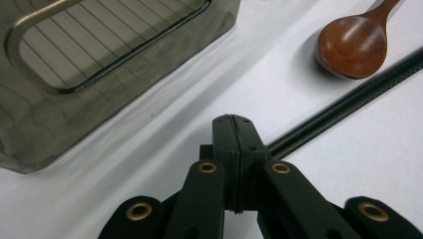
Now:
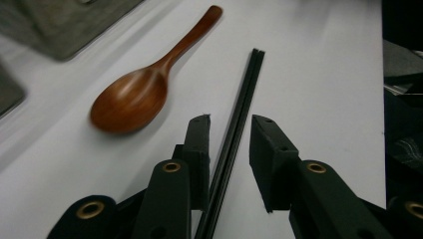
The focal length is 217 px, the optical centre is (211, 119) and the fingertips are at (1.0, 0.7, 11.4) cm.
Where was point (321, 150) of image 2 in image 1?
out of view
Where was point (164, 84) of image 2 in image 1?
[383, 41]
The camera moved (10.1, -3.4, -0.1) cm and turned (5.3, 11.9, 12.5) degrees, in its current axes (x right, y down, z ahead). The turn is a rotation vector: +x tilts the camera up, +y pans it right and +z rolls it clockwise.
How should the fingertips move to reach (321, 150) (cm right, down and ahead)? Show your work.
Match in image 1: out of view, so can't triangulate
Depth ≈ 17.0 cm
Right of the camera = (x − centre x) × depth / focal length = (321 − 211) × 17.0 / 217 = 8.6 cm
Down from the camera = (y − centre y) × depth / focal length = (150 − 119) × 17.0 / 217 = 2.4 cm
From the fingertips = (right, down, depth) − fingertips = (8.6, 2.4, 17.0) − (1.0, 0.7, 11.4) = (7.6, 1.7, 5.6) cm
Between the fingers? no
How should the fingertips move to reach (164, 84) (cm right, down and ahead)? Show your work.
Match in image 1: (383, 41)
Lens distortion: small
Corrected for the turn = (383, 41) rotated by (-5.3, -11.9, -12.5) degrees = (301, 45)
Disparity in x = 301 − 164 = 137 px
Pixels from centre = 301 − 211 = 90 px
Depth = (focal length × move right − pixels from centre × move ahead) / disparity = (217 × 10.1 − 90 × (-0.1)) / 137 = (2191.7 − (-9)) / 137 = 2200.7 / 137 = 16.1 cm
Right of the camera = (x − centre x) × depth / focal length = (164 − 211) × 16.1 / 217 = -3.5 cm
Down from the camera = (y − centre y) × depth / focal length = (84 − 119) × 16.1 / 217 = -2.6 cm
From the fingertips = (right, down, depth) − fingertips = (-3.5, -2.6, 16.1) − (1.0, 0.7, 11.4) = (-4.5, -3.3, 4.7) cm
Between the fingers? no
